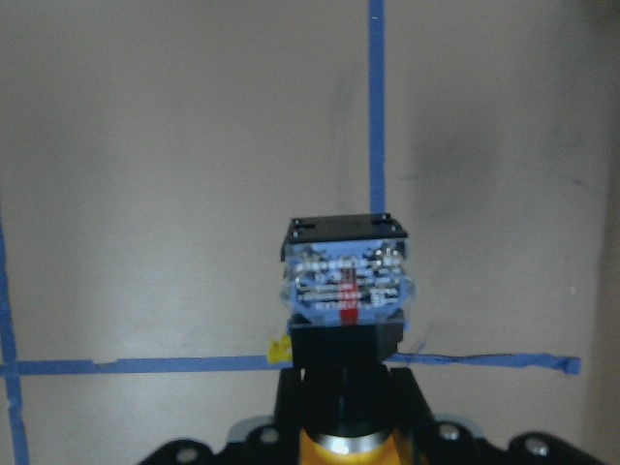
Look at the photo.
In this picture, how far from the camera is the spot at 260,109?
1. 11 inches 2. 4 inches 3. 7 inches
1
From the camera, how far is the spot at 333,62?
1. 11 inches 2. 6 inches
1
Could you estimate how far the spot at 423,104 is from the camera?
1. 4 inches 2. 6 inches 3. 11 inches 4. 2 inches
3
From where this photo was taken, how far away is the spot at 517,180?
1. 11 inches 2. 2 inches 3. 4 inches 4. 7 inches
1
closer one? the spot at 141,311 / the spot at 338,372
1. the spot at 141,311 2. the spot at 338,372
2
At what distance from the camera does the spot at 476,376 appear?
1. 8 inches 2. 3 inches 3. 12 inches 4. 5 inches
3
